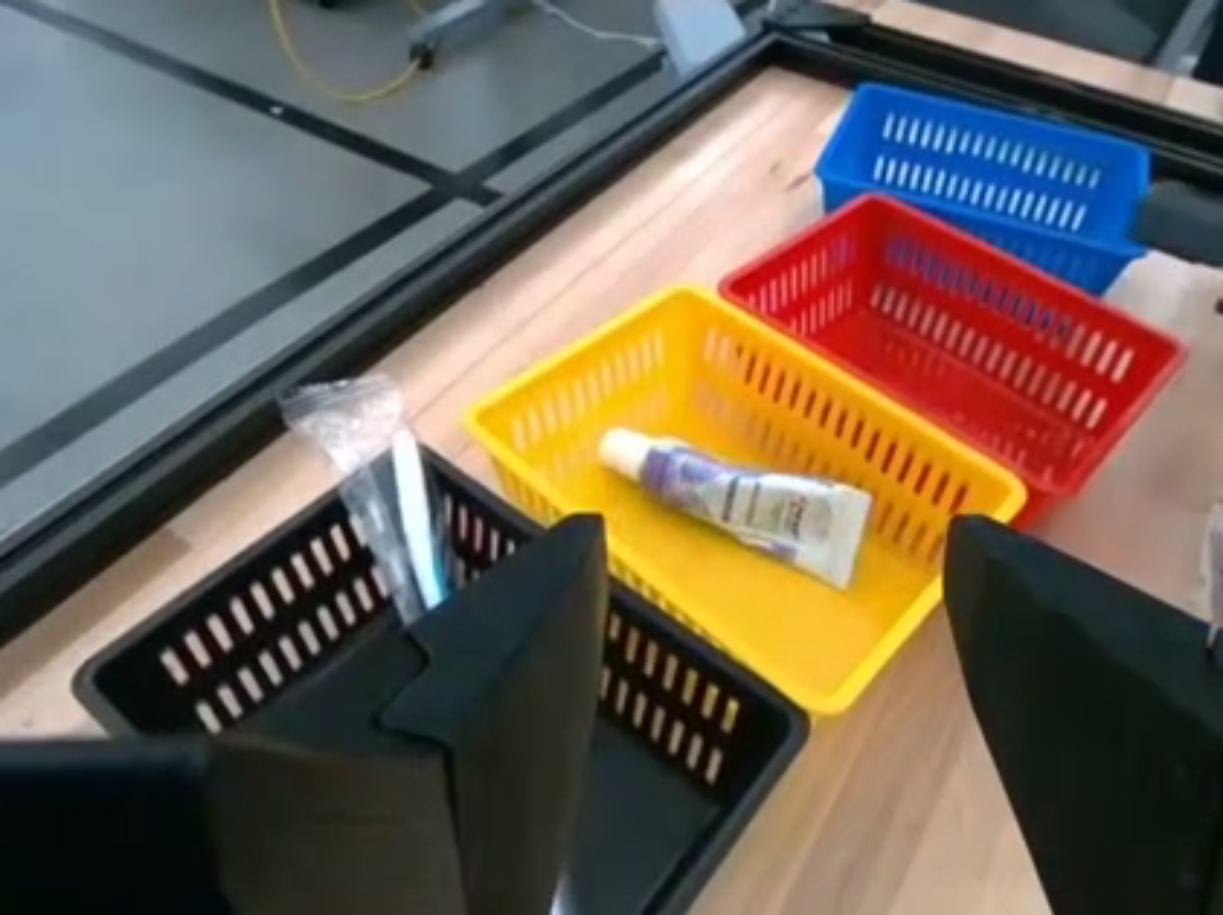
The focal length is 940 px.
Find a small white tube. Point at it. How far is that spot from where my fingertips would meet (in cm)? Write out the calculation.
Where the fingertips would meet: pixel (783, 564), depth ~ 11.0 cm
Small white tube: pixel (794, 518), depth ~ 32.6 cm
Forward = object depth - fingertip depth = 32.6 - 11.0 = 21.6 cm
Right of the fingertips ~ 2.4 cm
Down from the fingertips ~ 2.2 cm
Total distance = sqrt(forward**2 + right**2 + down**2) = sqrt(21.6**2 + 2.4**2 + 2.2**2) = 21.8 cm
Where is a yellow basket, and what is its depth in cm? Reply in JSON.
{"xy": [684, 373], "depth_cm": 37.7}
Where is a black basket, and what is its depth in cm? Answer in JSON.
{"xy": [698, 739], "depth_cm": 26.3}
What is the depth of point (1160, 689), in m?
0.065
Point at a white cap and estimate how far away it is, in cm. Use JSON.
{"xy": [626, 445], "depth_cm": 35.1}
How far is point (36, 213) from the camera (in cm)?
186.2
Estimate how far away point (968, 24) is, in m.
0.710
